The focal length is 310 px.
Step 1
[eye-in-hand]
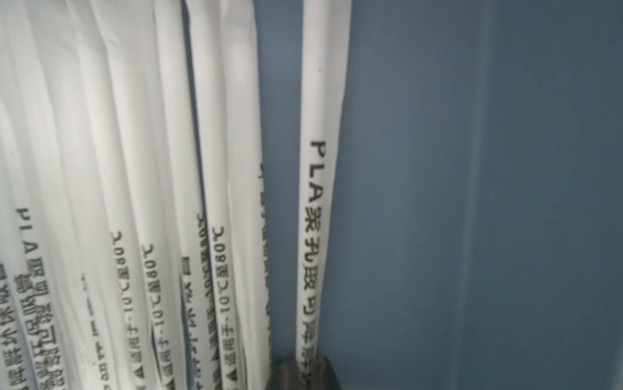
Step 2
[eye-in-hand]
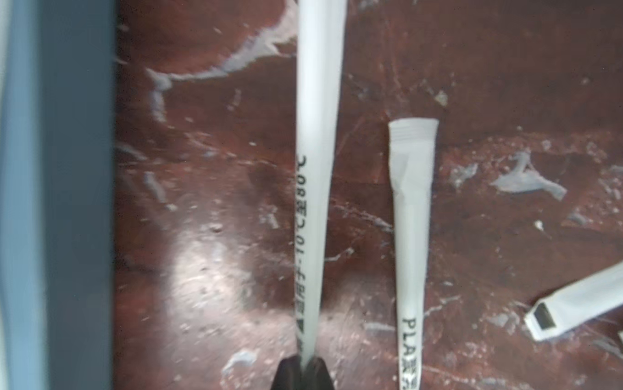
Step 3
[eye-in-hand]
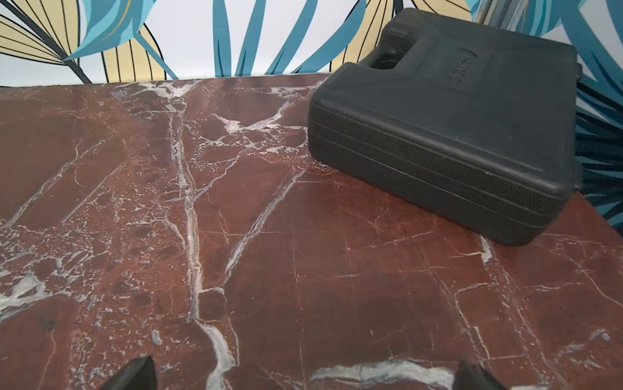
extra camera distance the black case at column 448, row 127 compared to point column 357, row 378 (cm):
5
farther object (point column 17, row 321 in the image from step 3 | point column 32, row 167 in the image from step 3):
point column 32, row 167 in the image from step 3
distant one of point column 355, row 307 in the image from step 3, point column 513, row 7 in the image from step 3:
point column 513, row 7 in the image from step 3
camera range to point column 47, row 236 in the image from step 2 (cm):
8
